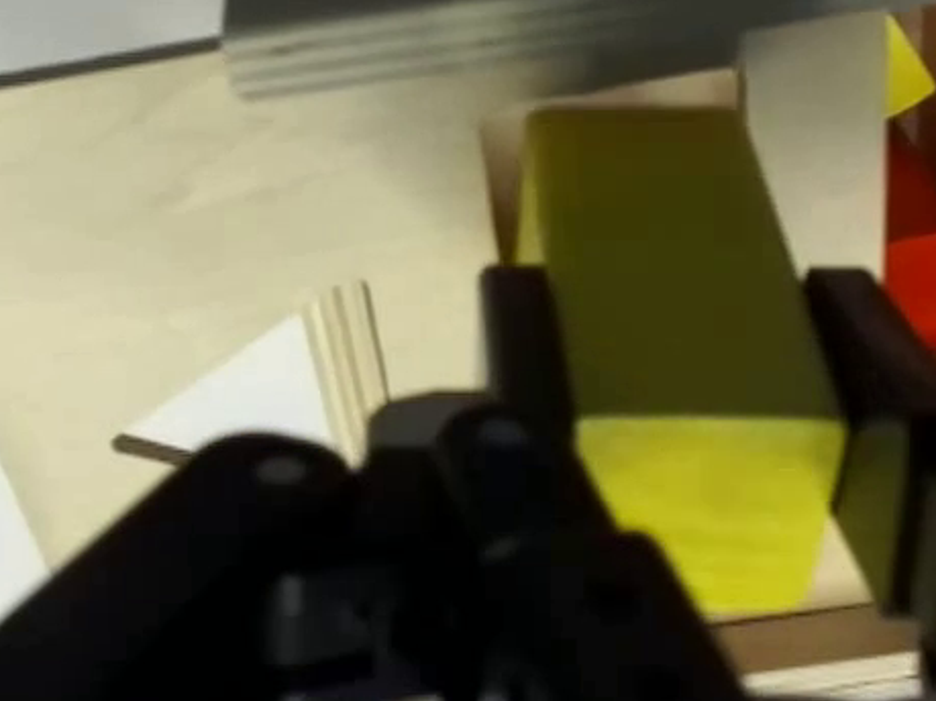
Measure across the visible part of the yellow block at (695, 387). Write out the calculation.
Physical span ≈ 6.2 cm
Endpoints: (606, 108), (766, 609)
Span in pixels = √((766 - 606)² + (609 - 108)²) = 526 px
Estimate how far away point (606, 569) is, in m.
0.10
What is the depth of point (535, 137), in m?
0.18
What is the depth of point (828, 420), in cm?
14.6
